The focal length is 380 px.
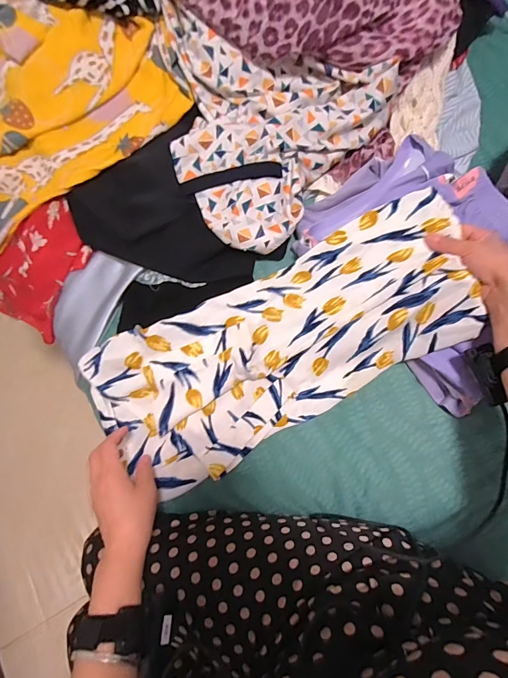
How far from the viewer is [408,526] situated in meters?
0.489

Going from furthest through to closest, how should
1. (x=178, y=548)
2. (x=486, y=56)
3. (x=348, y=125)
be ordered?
(x=486, y=56)
(x=348, y=125)
(x=178, y=548)

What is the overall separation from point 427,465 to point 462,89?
0.634 m

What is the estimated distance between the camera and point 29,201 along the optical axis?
1.894 ft

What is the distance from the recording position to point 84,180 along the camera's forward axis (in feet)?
1.826

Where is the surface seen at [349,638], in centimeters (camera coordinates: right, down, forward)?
(8.6, 26.8, 33.6)

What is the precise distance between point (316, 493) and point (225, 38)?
63.8 cm

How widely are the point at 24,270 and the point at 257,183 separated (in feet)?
1.301

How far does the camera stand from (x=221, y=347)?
52.2 cm

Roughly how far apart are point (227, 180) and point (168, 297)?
0.191 m

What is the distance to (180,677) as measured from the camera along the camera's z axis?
458mm

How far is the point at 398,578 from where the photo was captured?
368mm

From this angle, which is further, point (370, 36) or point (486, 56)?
point (486, 56)

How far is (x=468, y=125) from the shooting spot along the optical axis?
648 mm

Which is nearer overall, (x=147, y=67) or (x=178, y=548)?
(x=178, y=548)

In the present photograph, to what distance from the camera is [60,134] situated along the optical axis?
558 millimetres

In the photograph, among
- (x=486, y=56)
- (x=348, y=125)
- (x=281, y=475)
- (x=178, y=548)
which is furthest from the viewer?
(x=486, y=56)

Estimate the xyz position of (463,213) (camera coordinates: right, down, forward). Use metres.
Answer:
(0.288, -0.172, 0.515)

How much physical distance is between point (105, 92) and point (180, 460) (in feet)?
1.769

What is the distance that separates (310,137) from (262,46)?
13.4 centimetres

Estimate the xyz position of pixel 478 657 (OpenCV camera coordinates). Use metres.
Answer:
(0.124, 0.176, 0.208)

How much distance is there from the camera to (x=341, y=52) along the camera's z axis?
535 mm
